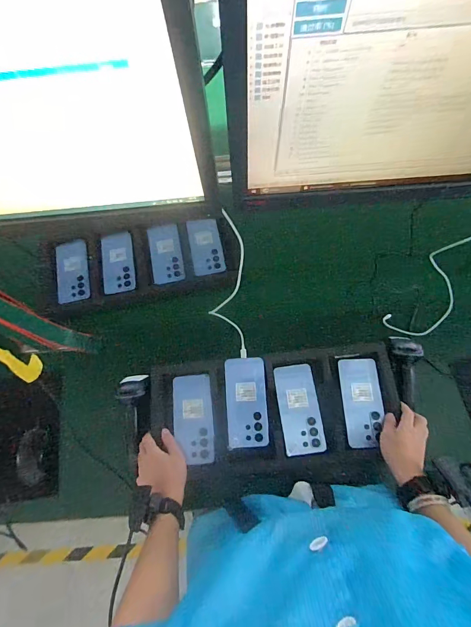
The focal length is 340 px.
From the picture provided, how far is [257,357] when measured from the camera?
0.684 metres

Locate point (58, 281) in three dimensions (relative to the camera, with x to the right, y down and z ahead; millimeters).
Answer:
(-422, -76, 807)

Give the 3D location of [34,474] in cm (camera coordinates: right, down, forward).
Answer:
(-40.1, 32.1, 67.5)

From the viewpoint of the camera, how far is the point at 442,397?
727 millimetres

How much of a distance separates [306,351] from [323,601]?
1.519 feet

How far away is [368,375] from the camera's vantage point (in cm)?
68.6

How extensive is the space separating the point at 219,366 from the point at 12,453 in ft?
1.480

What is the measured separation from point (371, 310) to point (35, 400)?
2.412ft

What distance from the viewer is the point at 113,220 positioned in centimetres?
87.3

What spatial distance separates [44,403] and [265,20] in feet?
2.510

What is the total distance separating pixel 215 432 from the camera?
0.660m

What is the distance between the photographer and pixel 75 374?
2.417ft

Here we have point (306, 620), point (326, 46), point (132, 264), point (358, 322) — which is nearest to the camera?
point (326, 46)

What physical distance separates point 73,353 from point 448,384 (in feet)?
2.668

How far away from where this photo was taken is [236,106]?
0.257 m

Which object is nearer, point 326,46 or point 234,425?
point 326,46

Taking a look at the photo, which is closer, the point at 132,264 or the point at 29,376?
the point at 29,376

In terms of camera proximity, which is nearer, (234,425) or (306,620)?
(306,620)

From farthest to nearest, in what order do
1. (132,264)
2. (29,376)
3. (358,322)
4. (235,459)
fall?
(132,264), (358,322), (235,459), (29,376)

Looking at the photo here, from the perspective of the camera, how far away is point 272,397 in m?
0.677

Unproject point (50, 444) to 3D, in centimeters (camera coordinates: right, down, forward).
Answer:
(-38.2, 26.9, 69.8)

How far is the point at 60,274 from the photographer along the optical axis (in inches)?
32.04

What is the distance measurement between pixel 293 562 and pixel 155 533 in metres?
0.253
